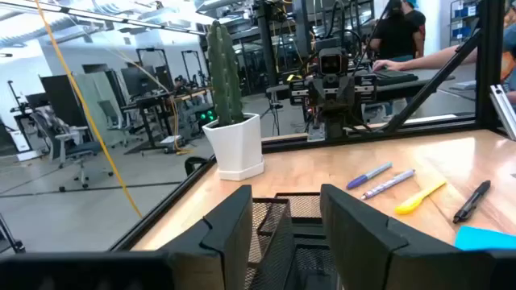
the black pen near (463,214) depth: 35.7 cm.
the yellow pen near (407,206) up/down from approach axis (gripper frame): Down by 16.7 cm.
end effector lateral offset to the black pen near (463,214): Right by 27.0 cm.
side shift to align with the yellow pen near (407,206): Right by 21.7 cm.
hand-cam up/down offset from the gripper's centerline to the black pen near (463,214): Down by 15.4 cm.
